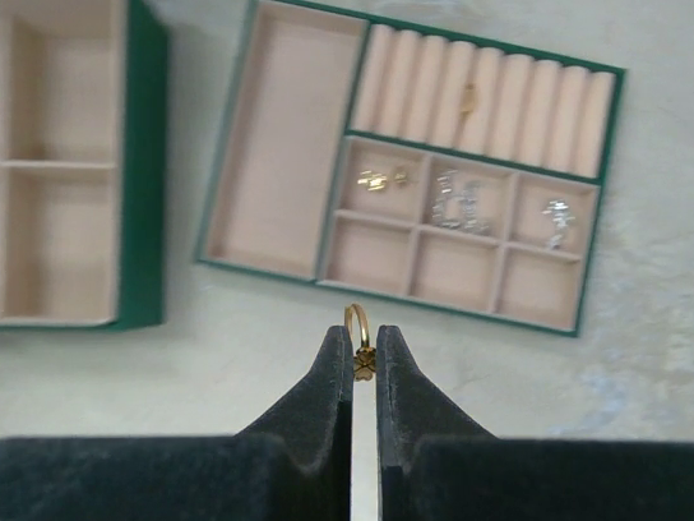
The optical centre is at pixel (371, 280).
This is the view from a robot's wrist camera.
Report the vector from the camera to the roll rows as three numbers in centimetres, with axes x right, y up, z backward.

(5.5, 10.3, -31.0)

